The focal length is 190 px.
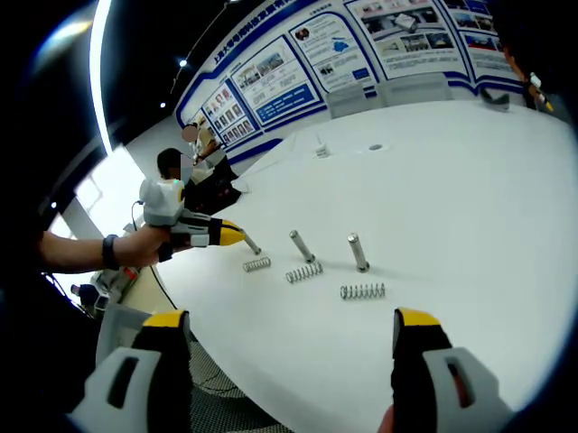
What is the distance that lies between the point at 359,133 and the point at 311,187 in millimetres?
351

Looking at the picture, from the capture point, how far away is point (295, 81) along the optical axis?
6.249ft

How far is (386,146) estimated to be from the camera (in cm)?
44.6

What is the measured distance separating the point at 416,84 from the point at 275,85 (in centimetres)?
205.4

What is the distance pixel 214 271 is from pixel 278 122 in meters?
2.707

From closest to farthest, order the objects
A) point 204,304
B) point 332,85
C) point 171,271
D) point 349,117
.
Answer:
point 204,304
point 171,271
point 349,117
point 332,85

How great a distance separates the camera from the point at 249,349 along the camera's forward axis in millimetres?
204

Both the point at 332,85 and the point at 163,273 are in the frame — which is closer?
the point at 163,273

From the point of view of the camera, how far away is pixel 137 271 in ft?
10.292

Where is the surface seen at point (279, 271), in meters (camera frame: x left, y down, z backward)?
(0.021, 0.076, -0.295)

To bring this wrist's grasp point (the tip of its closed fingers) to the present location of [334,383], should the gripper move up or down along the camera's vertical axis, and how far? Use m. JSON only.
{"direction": "down", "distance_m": 0.094}

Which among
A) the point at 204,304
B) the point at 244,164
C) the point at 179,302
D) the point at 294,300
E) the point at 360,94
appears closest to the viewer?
the point at 294,300

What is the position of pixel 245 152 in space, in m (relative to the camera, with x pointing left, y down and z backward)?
(0.917, -1.372, -3.434)

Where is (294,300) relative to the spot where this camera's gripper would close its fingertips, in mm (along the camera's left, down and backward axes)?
(1, 41, -112)

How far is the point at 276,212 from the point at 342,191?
0.161 meters

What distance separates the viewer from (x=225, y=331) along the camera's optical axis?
0.243 meters

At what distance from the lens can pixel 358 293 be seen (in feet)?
0.656

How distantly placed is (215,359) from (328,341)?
168mm

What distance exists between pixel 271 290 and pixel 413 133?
56.6 centimetres

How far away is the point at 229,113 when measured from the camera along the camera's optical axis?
2824mm

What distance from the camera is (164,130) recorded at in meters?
3.536

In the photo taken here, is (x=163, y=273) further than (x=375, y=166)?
Yes

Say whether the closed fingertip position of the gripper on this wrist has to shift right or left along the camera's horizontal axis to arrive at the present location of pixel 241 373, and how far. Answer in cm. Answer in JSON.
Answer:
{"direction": "left", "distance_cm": 6.8}

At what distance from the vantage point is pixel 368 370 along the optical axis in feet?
0.423

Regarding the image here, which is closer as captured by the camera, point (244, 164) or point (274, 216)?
point (274, 216)

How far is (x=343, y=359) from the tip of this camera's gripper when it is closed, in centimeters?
9.2

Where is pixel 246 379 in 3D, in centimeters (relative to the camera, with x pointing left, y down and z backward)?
(5.7, 19.1, -16.9)
